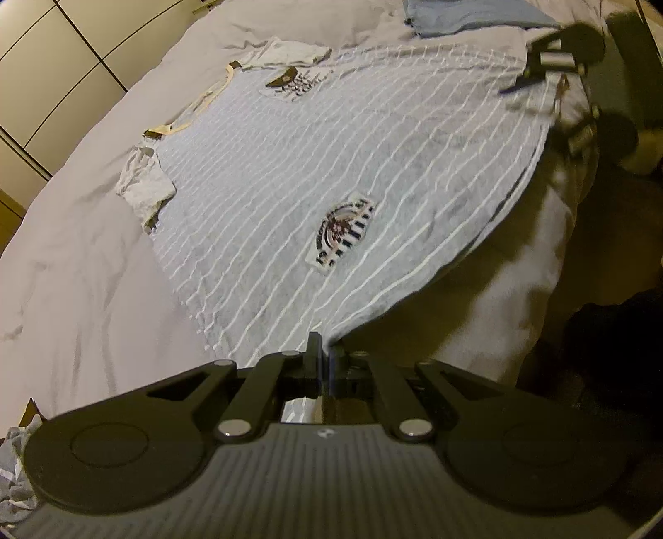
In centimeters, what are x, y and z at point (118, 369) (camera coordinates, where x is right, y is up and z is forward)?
(-22.7, -11.2, 26.6)

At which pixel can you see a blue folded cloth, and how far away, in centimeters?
(468, 16), 34.6 centimeters

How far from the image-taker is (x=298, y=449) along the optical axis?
0.183ft

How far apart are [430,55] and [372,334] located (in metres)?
0.381

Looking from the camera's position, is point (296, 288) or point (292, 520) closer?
point (292, 520)

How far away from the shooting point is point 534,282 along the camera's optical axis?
0.667 feet

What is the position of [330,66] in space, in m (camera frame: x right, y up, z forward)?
(0.001, 0.323, 0.432)

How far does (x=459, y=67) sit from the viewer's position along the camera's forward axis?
0.997 ft

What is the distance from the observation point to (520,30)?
11.22 inches

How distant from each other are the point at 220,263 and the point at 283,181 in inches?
3.99

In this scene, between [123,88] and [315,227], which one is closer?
[315,227]

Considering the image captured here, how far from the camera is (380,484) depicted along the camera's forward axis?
4.5 cm

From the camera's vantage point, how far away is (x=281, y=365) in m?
0.095

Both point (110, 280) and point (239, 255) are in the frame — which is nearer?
point (239, 255)

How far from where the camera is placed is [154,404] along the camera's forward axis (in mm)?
63

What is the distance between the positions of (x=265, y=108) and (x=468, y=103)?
0.291 metres

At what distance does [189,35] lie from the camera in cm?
77.1

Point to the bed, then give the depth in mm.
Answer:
(83,265), 392 mm

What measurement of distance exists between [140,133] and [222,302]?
57.0 cm

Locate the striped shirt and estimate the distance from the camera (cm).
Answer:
(314, 174), 28.8 cm
